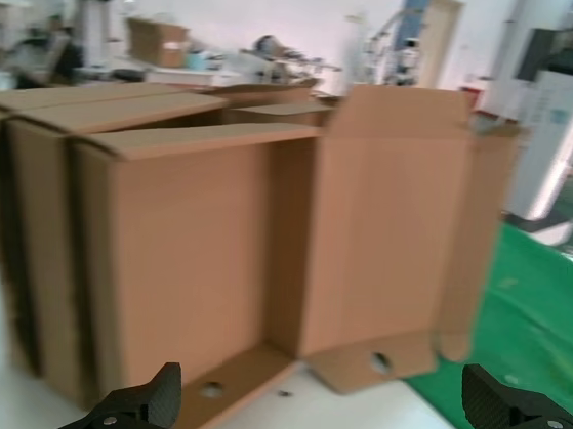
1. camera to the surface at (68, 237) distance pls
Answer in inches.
10.4 inches
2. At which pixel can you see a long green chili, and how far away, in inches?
I can't find the long green chili in this picture.
